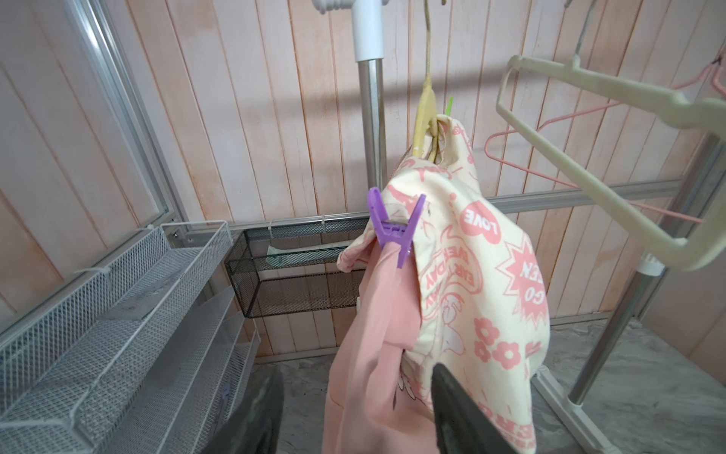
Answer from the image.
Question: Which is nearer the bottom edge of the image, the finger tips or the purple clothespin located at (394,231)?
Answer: The finger tips.

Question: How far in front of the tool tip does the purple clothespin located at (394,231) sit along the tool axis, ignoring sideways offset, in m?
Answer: 0.059 m.

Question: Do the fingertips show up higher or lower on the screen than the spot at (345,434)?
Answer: Higher.

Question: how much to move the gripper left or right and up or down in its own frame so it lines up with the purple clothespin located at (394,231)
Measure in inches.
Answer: 0.8 in to the right / 1.1 in up.

